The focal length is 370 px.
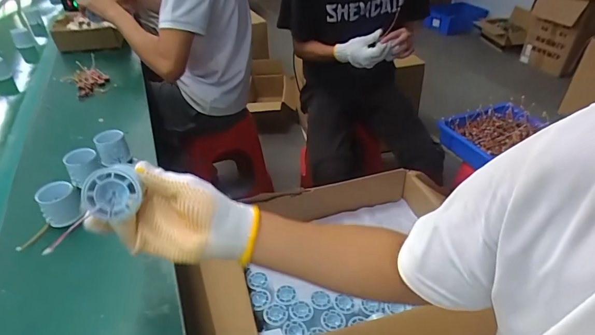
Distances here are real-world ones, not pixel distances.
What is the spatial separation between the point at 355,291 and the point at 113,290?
315mm

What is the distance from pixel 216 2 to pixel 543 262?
1048 mm

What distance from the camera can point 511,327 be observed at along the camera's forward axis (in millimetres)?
307

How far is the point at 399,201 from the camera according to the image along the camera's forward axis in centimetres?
121.2

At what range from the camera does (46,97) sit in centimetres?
93.8

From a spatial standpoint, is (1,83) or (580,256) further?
(1,83)

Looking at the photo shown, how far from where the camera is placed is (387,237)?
474 millimetres

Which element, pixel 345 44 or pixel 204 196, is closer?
pixel 204 196

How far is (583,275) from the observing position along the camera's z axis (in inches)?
9.15

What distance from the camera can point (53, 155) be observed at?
2.462 feet

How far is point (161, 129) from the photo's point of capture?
4.437 ft

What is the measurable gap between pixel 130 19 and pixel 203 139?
0.55 m

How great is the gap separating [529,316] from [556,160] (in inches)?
4.86

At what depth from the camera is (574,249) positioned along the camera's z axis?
23.7cm

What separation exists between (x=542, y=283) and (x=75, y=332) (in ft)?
1.60

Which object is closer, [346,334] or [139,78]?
[346,334]

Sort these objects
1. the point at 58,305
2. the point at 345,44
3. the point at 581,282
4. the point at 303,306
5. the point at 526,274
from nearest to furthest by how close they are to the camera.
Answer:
the point at 581,282 < the point at 526,274 < the point at 58,305 < the point at 303,306 < the point at 345,44

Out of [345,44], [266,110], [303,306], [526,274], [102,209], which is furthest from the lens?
[266,110]

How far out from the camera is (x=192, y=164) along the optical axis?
1.58 meters

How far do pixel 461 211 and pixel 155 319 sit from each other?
1.266 feet

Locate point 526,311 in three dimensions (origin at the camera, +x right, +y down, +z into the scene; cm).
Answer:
(17.6, 11.0, 28.2)

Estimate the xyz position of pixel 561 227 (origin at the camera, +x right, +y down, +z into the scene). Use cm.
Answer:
(17.4, 4.0, 24.2)

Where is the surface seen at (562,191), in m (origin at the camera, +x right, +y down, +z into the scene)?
(0.172, 0.016, 0.239)
